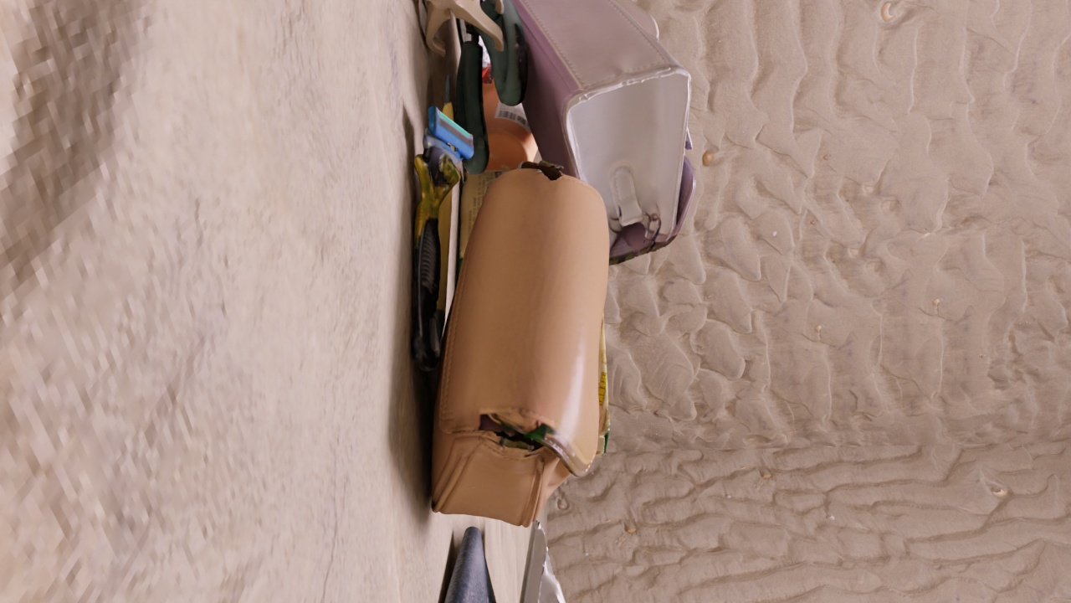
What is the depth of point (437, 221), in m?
0.414
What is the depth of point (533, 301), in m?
0.583
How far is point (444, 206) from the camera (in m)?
0.473
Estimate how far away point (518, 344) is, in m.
0.408
